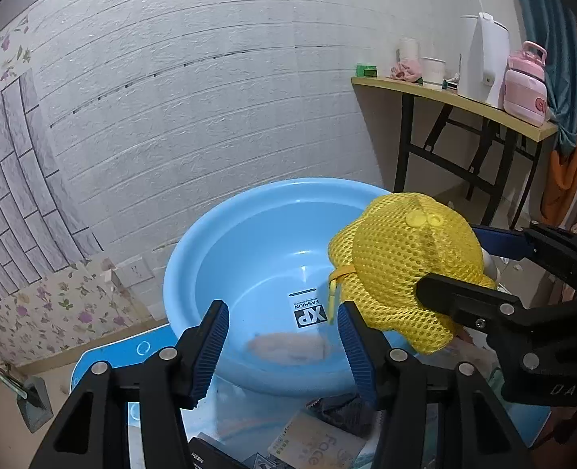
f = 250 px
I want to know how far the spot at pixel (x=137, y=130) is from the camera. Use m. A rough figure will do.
0.48 m.
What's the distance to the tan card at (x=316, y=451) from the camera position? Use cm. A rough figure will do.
13 cm.
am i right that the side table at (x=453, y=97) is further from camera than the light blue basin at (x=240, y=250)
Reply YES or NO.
YES.
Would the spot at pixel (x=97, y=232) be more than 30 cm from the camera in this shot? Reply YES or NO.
YES.
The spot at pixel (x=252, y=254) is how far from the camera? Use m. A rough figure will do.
0.30 m.
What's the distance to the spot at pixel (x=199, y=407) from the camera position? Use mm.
182 mm.
